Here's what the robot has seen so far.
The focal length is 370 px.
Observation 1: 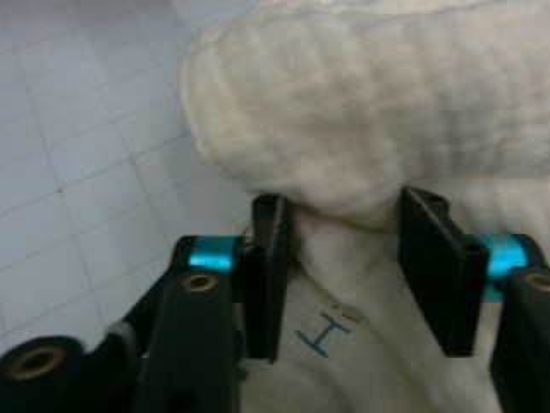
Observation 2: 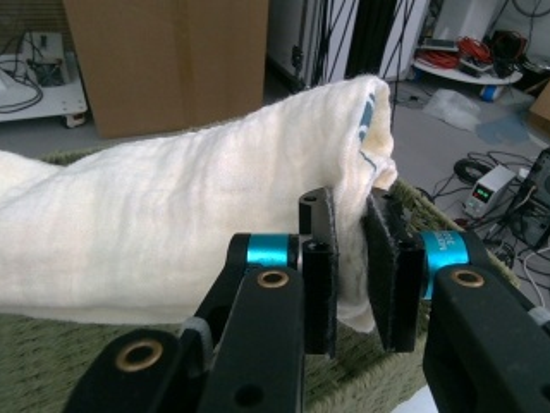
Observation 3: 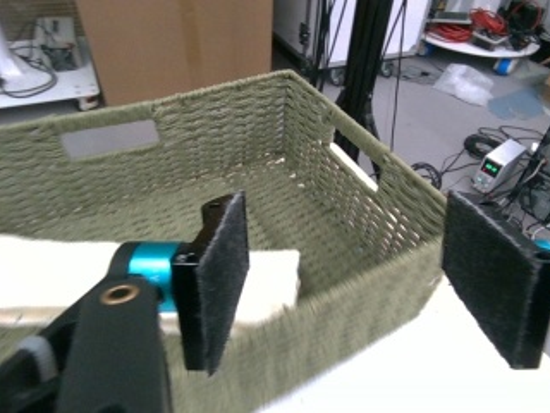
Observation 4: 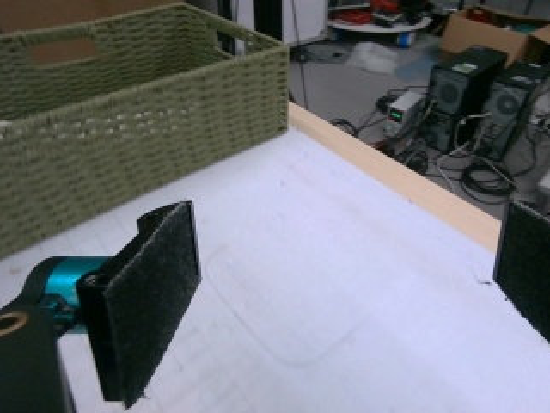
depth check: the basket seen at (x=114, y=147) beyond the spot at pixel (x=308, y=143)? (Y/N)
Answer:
N
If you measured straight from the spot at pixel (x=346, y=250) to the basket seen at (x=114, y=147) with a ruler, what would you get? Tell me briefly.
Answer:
The distance is about 24.8 centimeters.
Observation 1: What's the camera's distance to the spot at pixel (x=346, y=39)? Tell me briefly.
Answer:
It's roughly 8.9 centimeters from the lens.
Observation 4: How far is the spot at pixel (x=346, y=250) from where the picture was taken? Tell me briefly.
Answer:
Roughly 36.2 centimeters from the viewpoint.
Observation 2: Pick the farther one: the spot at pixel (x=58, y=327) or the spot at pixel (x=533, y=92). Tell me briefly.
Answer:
That's the spot at pixel (x=533, y=92).
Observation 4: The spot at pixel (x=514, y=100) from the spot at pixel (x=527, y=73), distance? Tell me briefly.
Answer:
approx 18.5 centimeters
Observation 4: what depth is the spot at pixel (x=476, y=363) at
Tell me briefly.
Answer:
About 27.1 centimeters.
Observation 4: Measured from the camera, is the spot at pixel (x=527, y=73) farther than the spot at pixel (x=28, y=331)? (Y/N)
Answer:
Y
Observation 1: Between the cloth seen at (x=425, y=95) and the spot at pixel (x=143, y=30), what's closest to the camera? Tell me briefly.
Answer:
Should be the cloth seen at (x=425, y=95).
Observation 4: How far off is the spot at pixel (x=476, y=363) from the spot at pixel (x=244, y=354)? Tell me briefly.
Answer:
Somewhere around 17.7 centimeters.
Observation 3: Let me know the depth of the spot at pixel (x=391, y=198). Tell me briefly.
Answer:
It's 30.8 centimeters away.
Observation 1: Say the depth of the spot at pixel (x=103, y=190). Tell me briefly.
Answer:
Roughly 12.7 centimeters from the viewpoint.
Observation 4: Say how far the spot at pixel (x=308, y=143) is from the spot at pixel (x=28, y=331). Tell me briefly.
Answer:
~46.6 centimeters
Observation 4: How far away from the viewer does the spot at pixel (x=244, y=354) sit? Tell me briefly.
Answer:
Close to 28.7 centimeters.
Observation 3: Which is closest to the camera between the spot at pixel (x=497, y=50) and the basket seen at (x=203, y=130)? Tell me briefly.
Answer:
The basket seen at (x=203, y=130) is nearer the lens.
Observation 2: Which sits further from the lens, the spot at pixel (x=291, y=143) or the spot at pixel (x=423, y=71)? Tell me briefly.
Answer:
The spot at pixel (x=423, y=71), it's more distant.
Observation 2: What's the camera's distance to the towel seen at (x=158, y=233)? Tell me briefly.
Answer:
About 13.0 centimeters from the camera.
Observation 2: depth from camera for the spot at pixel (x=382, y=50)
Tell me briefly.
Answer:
I'd say 112.0 centimeters.
